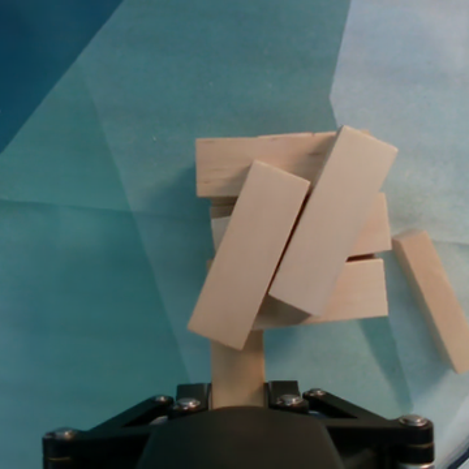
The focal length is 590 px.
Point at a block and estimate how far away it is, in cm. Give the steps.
Position in the image: (417, 258)
Edges: (406, 233), (468, 369)
Apparent span = √((468 - 406)² + (369 - 233)²) = 149 px
Physical span ≈ 7.8 cm
Depth = focal length · physical span / apparent span = 590 · 7.8 / 149 = 30.9 cm
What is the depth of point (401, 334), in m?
0.330
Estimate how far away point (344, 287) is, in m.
0.254
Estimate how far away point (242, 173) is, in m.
0.252
